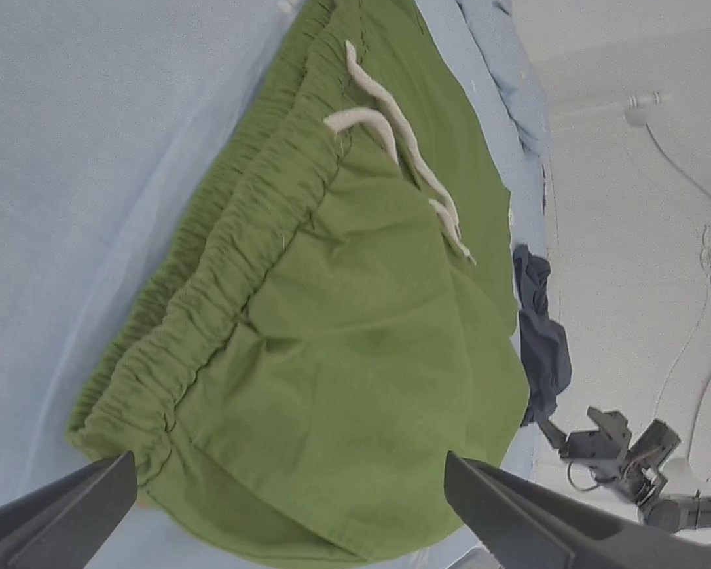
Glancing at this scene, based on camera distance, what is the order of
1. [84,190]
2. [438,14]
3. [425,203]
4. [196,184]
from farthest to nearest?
[438,14] → [425,203] → [196,184] → [84,190]

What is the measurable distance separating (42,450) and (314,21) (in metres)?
0.239

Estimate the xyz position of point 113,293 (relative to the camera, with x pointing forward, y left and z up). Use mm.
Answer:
(95, 80, -2)

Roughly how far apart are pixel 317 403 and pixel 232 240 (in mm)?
82

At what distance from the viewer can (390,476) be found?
190 mm

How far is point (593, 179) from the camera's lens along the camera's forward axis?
43.06 inches

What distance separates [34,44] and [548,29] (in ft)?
6.693

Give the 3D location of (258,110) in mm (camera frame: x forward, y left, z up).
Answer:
(143, 42, 81)

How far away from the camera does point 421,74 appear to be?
0.885 feet

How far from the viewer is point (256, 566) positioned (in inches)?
5.34

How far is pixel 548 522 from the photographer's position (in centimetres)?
5.7

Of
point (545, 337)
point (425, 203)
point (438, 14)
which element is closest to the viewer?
point (425, 203)

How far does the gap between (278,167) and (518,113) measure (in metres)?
0.868

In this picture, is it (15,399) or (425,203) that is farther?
(425,203)

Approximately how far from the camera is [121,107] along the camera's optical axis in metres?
0.097

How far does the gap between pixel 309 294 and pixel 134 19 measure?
0.137 m

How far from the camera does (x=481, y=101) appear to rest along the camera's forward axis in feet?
1.778

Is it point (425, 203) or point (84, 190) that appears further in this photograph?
point (425, 203)

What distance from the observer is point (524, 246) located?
65.4 centimetres

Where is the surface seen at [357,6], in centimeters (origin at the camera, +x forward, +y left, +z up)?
(18.6, -0.9, 17.9)

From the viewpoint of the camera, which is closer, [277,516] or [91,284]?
[91,284]

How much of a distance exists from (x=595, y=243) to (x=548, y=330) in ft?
1.984

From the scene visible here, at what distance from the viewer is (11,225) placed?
6.9cm
